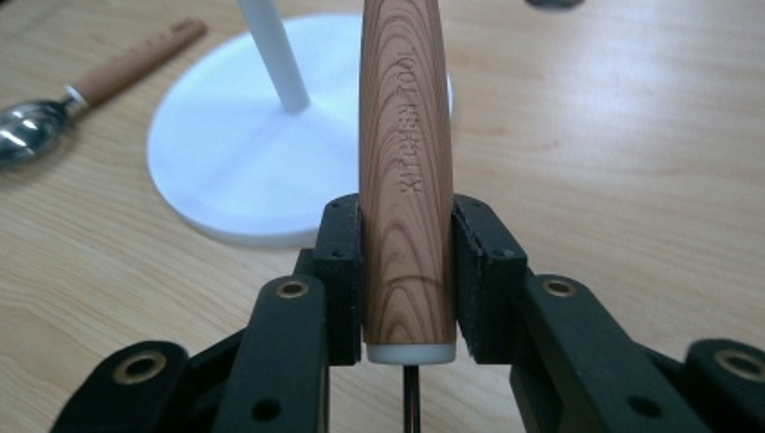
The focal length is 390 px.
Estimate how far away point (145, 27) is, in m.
0.37
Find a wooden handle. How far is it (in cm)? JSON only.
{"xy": [405, 181], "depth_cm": 9.3}
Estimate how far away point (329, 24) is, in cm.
31.6
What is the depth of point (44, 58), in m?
0.36
